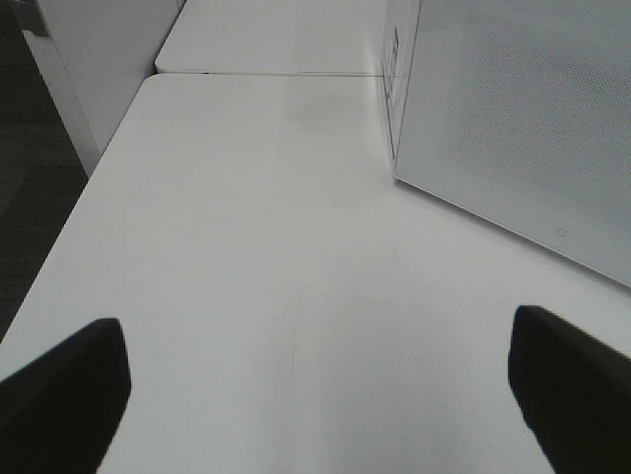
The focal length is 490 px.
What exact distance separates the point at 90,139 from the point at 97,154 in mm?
22

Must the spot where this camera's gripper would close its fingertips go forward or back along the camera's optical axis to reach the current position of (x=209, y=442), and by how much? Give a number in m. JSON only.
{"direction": "forward", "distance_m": 0.235}

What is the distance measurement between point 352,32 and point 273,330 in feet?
1.83

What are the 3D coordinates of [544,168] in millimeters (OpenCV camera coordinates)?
(185, -38, 392)

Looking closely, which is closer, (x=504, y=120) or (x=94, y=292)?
(x=504, y=120)

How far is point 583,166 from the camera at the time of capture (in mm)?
372

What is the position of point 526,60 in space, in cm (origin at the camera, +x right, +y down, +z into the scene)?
(14.4, -10.5, 33.2)

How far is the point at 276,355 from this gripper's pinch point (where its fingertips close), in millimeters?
295

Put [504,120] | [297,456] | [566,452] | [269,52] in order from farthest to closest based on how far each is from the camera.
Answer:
[269,52], [504,120], [297,456], [566,452]

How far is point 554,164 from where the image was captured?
1.258 ft

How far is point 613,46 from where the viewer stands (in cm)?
30.0

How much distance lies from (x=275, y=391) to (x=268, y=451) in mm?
44

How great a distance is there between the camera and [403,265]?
46.6 cm

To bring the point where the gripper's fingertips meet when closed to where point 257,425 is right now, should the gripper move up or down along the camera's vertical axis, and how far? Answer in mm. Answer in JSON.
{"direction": "down", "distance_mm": 124}

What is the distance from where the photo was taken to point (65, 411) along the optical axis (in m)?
0.09

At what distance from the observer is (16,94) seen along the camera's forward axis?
2.03 m

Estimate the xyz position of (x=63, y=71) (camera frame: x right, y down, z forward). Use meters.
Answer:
(-0.256, -0.147, 0.503)

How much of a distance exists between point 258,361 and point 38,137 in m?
1.78

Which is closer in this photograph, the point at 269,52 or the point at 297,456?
the point at 297,456

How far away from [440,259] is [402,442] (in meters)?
0.18

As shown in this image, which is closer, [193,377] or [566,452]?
[566,452]

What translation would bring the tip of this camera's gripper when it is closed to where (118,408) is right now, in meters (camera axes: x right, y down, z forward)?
(-0.045, 0.013, -0.006)

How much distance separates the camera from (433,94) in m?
0.43

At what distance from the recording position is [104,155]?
23.01 inches

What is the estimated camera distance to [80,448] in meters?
0.10

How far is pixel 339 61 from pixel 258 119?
183 mm

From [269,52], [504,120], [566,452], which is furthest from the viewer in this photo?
[269,52]
